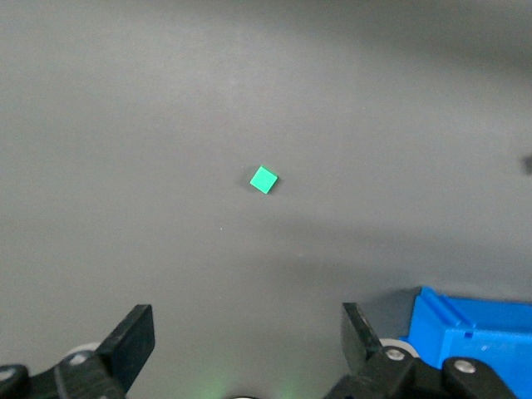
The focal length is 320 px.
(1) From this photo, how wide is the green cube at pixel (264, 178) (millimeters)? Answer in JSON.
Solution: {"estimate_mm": 36}
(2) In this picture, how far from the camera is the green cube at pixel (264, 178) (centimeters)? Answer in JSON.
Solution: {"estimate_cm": 58}
